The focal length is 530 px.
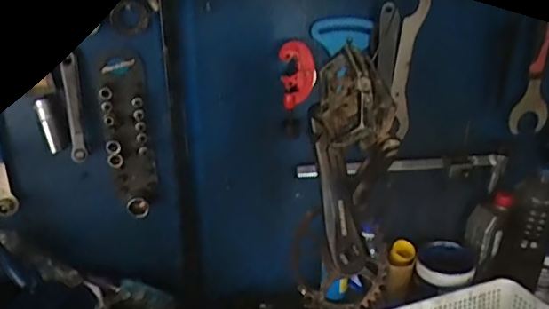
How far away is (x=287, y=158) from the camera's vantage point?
2.867ft

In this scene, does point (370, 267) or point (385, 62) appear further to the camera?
point (385, 62)

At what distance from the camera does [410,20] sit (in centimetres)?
84.9

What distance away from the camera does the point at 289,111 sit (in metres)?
0.833

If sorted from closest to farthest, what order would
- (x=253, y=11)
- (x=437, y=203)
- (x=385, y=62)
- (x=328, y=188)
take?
(x=328, y=188) → (x=253, y=11) → (x=385, y=62) → (x=437, y=203)

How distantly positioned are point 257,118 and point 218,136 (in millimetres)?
68

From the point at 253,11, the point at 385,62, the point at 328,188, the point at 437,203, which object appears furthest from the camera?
the point at 437,203

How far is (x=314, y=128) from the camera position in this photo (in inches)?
26.05

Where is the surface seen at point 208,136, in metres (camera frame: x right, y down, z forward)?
(-0.104, -0.029, 0.834)

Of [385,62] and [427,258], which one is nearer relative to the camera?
[385,62]

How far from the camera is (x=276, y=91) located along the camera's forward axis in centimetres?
81.9

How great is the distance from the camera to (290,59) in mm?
801

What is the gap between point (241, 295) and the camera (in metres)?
0.922

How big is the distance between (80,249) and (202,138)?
26.3 cm

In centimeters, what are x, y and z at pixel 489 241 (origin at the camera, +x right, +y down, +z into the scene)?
(39.3, 15.9, 97.0)

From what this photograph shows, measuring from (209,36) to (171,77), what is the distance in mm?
83

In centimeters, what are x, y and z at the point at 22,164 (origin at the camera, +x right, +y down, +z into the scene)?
(-37.3, 1.5, 78.4)

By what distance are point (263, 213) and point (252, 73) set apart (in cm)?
24.6

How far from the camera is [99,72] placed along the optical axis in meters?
0.757

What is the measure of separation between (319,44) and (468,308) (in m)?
0.503

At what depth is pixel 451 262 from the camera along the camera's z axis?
1.003 meters

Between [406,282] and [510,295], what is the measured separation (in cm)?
16.9

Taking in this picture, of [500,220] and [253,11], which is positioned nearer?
[253,11]
